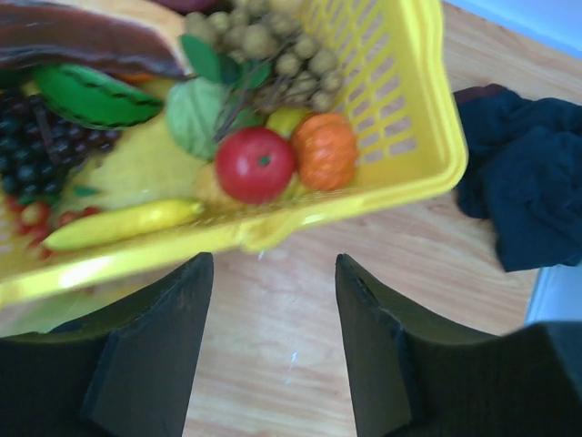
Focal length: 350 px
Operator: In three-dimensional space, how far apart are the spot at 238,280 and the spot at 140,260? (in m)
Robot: 0.244 metres
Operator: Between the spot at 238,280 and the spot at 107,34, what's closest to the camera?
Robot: the spot at 107,34
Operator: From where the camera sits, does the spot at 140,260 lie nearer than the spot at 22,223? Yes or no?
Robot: yes
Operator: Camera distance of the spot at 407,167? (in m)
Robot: 0.268 metres
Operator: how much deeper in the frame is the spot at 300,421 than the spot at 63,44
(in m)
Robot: 0.112 metres
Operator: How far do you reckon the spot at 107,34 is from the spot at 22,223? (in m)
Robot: 0.230 metres
